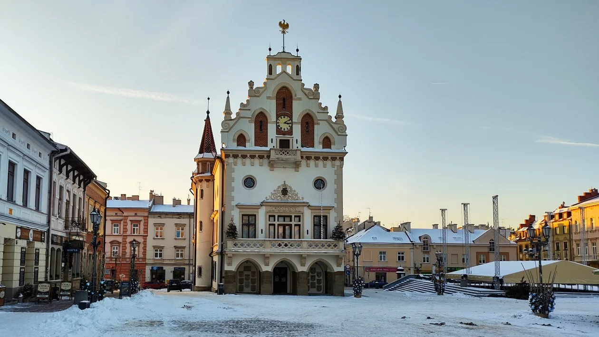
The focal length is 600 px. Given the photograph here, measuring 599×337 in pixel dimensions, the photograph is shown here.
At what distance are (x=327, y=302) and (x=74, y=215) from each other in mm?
17754

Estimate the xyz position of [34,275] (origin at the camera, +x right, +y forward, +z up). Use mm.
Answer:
(-13298, 30250, -5377)

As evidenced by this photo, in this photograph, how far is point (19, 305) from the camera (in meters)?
25.9

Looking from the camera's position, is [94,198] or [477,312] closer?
[477,312]

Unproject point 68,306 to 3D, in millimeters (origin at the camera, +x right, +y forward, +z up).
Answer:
(-9692, 25219, -5797)

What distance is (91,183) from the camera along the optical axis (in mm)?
46094

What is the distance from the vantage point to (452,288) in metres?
49.2

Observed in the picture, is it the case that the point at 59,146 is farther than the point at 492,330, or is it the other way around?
the point at 59,146

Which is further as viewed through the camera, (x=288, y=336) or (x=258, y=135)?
(x=258, y=135)

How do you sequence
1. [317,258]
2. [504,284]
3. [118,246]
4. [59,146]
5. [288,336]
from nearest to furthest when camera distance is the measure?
[288,336] < [59,146] < [317,258] < [504,284] < [118,246]

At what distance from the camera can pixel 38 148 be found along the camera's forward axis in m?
31.2

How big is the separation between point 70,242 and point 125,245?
128 feet

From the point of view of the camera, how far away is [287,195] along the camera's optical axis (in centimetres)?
4475

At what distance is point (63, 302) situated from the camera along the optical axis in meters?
28.1

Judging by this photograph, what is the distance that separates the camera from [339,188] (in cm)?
4528

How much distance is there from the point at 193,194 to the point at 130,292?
30297 millimetres

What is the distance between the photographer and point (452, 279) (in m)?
60.8

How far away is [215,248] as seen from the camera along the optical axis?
48031 millimetres

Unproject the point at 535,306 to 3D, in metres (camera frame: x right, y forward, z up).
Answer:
(9.37, 23.89, -5.49)

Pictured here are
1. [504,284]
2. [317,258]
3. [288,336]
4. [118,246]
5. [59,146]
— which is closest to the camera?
[288,336]

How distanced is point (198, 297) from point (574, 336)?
79.2 feet

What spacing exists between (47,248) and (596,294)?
39067 mm

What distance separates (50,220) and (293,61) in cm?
2229
